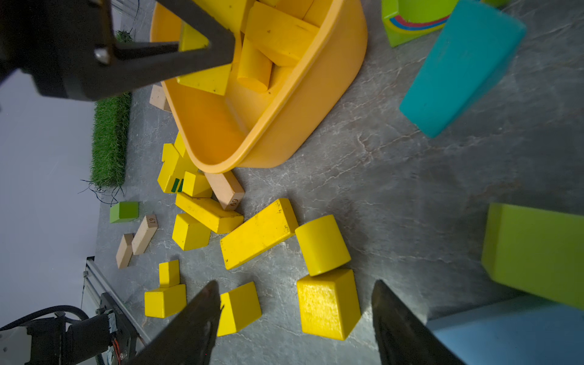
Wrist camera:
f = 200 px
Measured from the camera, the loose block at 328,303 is 4.8 inches away.
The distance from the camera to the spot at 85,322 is 14.8 inches.
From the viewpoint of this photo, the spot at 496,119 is 4.3 inches away.
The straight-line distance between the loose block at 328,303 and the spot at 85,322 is 20.0 inches.
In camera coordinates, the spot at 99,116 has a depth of 20.4 inches.
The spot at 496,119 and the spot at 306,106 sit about 4.1 inches from each other.
